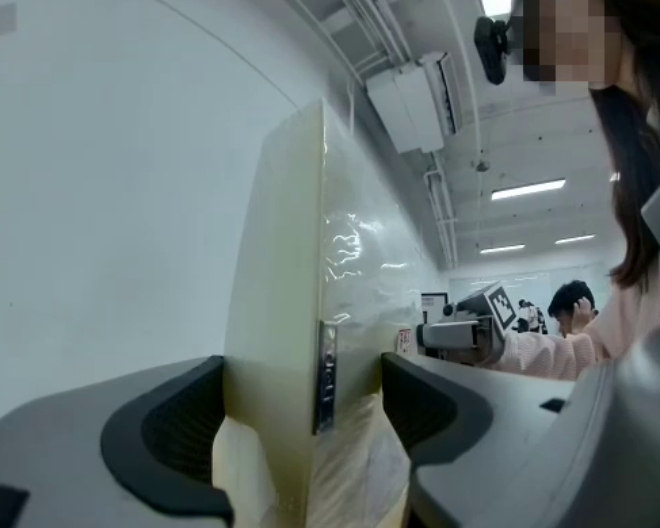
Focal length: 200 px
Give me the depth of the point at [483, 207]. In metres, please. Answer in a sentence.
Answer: Measured from the camera, the point at [483, 207] is 4.042 metres away.
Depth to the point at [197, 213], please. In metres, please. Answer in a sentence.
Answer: The distance from the camera to the point at [197, 213] is 0.519 metres.
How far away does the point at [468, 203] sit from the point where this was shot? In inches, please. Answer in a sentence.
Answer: The z-distance from the camera to the point at [468, 203] is 163.5 inches.
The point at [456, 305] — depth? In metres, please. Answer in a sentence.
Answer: The point at [456, 305] has a depth from the camera of 0.298 metres.
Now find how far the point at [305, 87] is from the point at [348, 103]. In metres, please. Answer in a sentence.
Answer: The point at [305, 87] lies at a distance from the point at [348, 103] of about 0.748 metres.
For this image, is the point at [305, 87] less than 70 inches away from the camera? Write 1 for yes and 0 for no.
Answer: 1
